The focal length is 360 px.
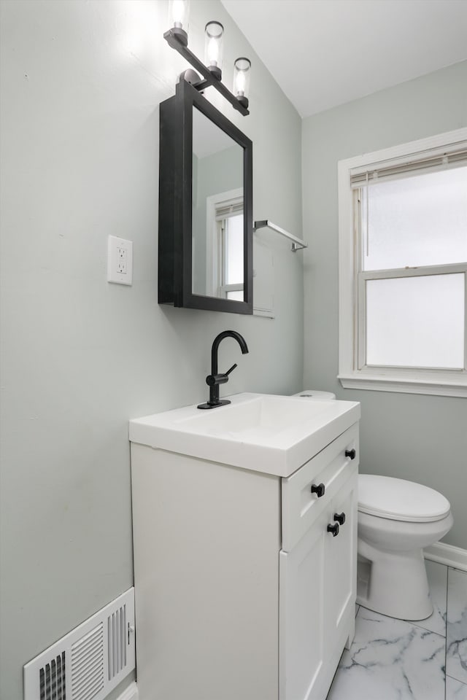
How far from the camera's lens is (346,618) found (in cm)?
121

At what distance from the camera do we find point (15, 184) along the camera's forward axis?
751mm

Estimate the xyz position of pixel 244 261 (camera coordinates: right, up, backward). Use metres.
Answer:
(0.04, 0.35, -1.42)

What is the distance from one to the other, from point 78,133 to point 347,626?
5.64 feet

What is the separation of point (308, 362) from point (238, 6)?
5.69ft

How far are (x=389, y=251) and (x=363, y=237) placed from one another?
17 cm

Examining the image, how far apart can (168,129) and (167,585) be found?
132 centimetres

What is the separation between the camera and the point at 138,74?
1042 millimetres

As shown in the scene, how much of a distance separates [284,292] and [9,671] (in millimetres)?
1751

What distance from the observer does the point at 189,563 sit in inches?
35.1

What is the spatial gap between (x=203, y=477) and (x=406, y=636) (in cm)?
116

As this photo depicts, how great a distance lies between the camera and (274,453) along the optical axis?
2.41ft

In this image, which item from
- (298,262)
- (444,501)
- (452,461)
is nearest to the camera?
(444,501)

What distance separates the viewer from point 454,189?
1.84 m

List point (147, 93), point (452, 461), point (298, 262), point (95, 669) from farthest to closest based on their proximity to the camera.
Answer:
1. point (298, 262)
2. point (452, 461)
3. point (147, 93)
4. point (95, 669)

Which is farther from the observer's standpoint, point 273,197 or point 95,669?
point 273,197

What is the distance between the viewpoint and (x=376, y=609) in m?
1.46

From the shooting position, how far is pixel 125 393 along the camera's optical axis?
1009 mm

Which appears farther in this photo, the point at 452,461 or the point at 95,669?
the point at 452,461

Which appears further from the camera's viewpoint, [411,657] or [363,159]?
[363,159]

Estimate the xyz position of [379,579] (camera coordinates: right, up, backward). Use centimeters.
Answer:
(60, -95, -147)

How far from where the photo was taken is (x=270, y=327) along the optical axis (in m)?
1.83

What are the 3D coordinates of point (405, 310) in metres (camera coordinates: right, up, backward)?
(0.96, 0.22, -1.98)
